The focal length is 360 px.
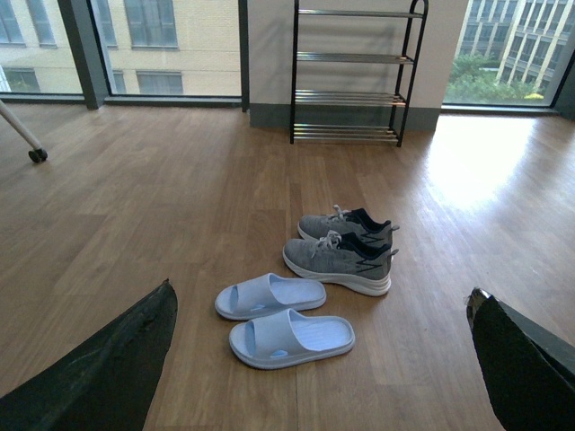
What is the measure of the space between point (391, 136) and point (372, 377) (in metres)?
1.236

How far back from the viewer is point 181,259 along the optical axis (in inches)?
33.25

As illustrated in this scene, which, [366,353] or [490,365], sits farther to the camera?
[366,353]

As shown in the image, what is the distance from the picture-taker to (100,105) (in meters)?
1.920

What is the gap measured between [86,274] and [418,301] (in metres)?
0.727

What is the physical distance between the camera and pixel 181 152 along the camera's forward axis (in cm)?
142.5

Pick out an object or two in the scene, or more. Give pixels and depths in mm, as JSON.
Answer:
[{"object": "pale blue slides", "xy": [269, 295], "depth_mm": 678}, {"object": "grey sneakers", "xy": [339, 256], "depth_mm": 767}]

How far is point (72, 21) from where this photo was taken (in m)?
1.686

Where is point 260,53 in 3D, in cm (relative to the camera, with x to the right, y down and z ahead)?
(-11.6, -71.4, 152.6)

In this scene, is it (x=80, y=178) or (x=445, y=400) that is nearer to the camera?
(x=445, y=400)

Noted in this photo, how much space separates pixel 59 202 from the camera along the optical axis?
1.080m

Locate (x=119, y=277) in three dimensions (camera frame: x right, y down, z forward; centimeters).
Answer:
(-37.2, 12.5, 78.9)

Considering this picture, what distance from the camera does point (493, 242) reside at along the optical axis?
0.936 metres

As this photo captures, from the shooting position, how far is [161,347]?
0.089 m

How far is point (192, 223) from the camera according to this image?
0.981m

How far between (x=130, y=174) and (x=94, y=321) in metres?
0.695

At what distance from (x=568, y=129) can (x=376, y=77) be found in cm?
100.7

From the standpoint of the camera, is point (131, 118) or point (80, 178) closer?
point (80, 178)
